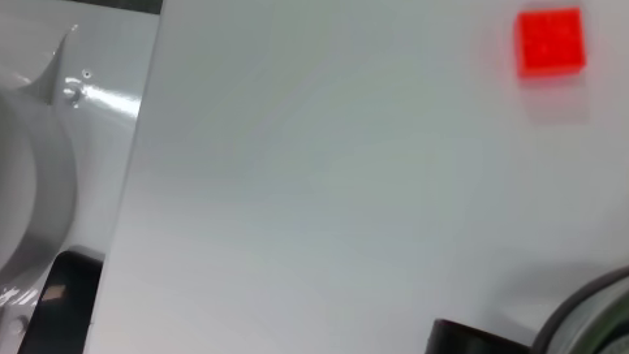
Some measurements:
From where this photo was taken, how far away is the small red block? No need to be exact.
approximately 8 inches

